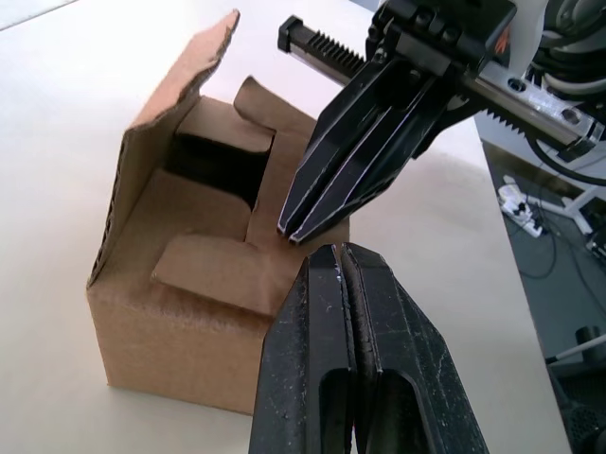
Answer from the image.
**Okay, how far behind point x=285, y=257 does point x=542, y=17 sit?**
1.1 inches

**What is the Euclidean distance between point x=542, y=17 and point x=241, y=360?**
6.3 inches

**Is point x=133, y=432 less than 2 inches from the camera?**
no

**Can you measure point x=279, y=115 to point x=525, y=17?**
3.7 inches

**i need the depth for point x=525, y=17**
5.2 inches

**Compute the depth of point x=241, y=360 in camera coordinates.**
4.2 inches

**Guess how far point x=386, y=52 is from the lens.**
5.1 inches

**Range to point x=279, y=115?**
5.8 inches

